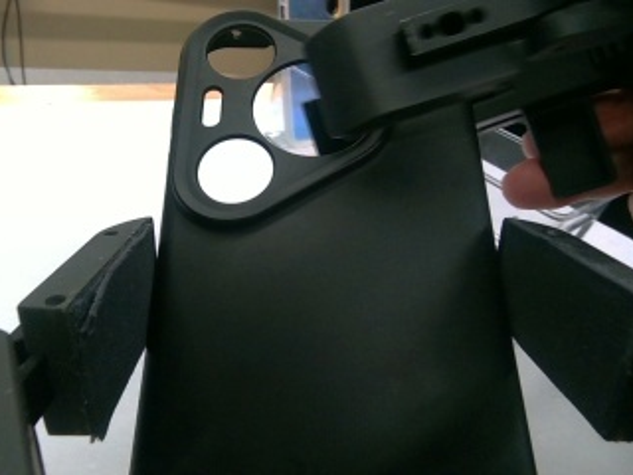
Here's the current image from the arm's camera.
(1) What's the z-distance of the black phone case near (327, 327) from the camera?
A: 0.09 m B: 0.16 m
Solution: A
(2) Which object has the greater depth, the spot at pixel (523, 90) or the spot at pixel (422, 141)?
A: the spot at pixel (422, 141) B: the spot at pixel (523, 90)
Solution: B
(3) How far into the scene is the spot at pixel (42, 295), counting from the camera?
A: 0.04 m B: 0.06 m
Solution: B
